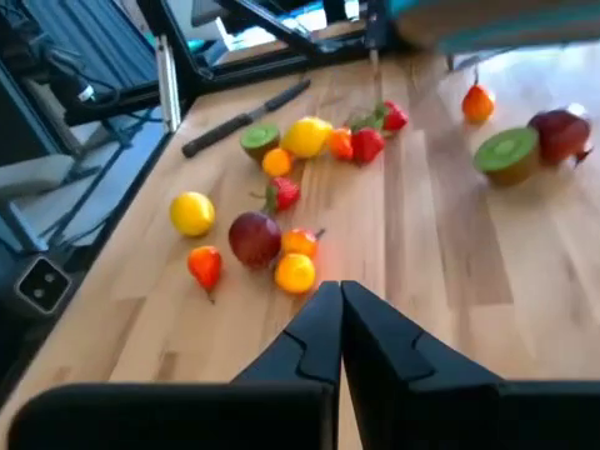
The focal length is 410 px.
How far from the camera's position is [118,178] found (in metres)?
2.398

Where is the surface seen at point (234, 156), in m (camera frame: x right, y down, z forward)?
(-0.082, -0.085, 0.510)

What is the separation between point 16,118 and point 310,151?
247.8 centimetres

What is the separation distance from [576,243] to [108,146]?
117.30 inches

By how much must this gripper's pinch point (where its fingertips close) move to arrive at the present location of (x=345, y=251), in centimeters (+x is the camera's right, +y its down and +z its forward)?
(2.6, 0.4, 23.5)

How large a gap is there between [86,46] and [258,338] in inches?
114.38

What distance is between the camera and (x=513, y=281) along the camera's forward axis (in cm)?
27.7

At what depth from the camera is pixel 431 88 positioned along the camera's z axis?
19.36 inches

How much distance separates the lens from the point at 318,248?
35.5cm

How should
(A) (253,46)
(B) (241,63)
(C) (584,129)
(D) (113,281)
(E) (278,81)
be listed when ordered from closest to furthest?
1. (C) (584,129)
2. (D) (113,281)
3. (E) (278,81)
4. (B) (241,63)
5. (A) (253,46)

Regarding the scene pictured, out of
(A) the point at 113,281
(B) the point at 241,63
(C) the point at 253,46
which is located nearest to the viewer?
(A) the point at 113,281

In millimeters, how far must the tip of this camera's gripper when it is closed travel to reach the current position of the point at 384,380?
43

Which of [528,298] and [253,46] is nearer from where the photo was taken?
[528,298]

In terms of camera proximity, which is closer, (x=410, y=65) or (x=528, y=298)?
(x=528, y=298)

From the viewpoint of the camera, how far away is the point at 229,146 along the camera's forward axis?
0.531 meters

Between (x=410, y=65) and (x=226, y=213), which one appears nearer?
(x=226, y=213)

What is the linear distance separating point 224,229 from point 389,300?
0.190 m

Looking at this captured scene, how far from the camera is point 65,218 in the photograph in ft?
7.324

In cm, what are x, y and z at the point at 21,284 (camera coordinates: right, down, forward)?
(-25.3, 5.4, 37.1)

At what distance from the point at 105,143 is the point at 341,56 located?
2.668m

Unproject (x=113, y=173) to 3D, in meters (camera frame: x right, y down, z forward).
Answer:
(-1.128, -0.314, 2.459)

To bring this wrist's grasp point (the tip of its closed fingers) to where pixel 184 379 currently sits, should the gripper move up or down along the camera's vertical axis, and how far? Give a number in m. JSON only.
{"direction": "down", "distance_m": 0.096}

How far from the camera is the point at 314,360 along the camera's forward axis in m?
0.063

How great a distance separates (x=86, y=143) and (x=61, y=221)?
90.6cm

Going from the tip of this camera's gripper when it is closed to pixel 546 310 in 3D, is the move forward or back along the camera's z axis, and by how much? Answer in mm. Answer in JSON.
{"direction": "forward", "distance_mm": 146}

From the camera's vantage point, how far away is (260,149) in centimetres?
45.2

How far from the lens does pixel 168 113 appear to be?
0.627 metres
